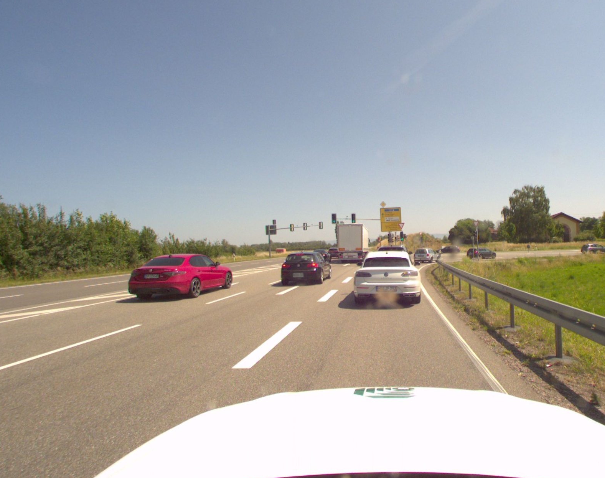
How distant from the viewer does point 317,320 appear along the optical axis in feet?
26.6

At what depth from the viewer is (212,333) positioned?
289 inches

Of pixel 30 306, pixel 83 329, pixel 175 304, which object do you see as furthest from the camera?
pixel 30 306

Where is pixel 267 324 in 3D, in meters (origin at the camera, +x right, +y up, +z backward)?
(-0.63, -1.72, -7.85)

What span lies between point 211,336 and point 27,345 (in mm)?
2957

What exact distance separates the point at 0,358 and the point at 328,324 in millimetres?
5005

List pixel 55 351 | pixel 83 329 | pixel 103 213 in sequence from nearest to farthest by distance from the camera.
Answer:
pixel 55 351, pixel 83 329, pixel 103 213

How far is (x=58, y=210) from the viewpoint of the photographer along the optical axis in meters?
29.7

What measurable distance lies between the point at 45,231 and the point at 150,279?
1937 centimetres

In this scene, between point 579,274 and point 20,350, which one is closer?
point 20,350

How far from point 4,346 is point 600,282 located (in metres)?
31.8

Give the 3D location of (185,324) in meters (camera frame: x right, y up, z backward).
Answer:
(-2.35, -1.79, -8.51)

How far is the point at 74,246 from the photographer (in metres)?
29.6

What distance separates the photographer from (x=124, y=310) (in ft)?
36.8

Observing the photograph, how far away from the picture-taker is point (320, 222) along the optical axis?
7123 centimetres

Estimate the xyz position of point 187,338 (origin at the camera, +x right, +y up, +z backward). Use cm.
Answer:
(-194, -174, -713)

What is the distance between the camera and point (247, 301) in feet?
38.3

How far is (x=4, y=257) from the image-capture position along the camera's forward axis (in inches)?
1006

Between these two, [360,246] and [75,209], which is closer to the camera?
[75,209]

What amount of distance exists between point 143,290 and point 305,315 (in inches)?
219

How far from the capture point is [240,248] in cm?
6773

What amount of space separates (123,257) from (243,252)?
30.9 m
